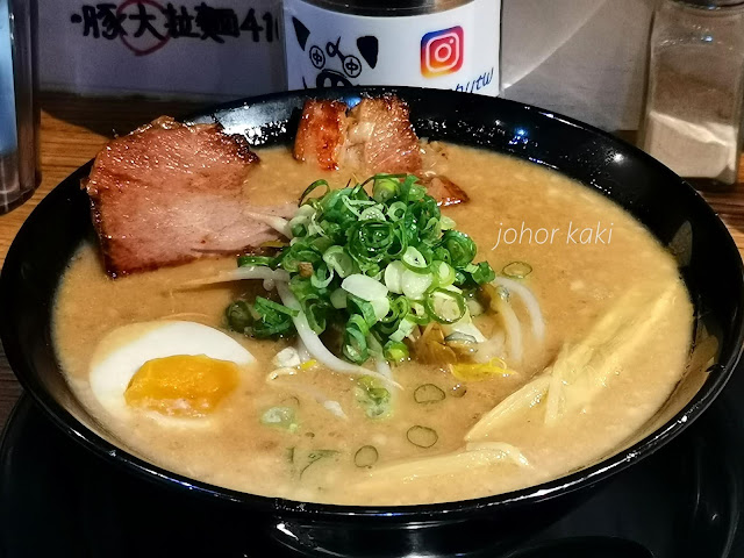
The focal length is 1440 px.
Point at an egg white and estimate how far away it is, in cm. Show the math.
Position in the image: (149, 348)
Edge pixels: (88, 376), (229, 336)
Size in pixels = sqrt((229 - 88)^2 + (376 - 336)^2) = 147 px
True size: about 4.4 cm
Depth = focal length * true size / size in pixels = 1440 * 4.4 / 147 = 43.1 cm
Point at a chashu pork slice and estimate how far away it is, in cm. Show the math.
Position in the image: (173, 195)
Edge pixels: (92, 207), (283, 207)
Size in pixels = 283 - 92 = 191 px
True size: about 6.3 cm
Depth = focal length * true size / size in pixels = 1440 * 6.3 / 191 = 47.5 cm
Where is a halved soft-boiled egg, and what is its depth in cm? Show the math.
Position in the image: (166, 369)
Edge pixels: (90, 372), (254, 360)
Size in pixels = sqrt((254 - 90)^2 + (372 - 360)^2) = 164 px
True size: about 4.8 cm
Depth = focal length * true size / size in pixels = 1440 * 4.8 / 164 = 42.1 cm
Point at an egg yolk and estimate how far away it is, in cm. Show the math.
Position in the image: (181, 385)
Edge pixels: (124, 392), (237, 378)
Size in pixels = sqrt((237 - 124)^2 + (392 - 378)^2) = 114 px
True size: about 3.3 cm
Depth = focal length * true size / size in pixels = 1440 * 3.3 / 114 = 41.7 cm
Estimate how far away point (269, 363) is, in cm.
43.2
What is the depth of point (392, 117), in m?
0.52
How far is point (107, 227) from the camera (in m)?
0.47
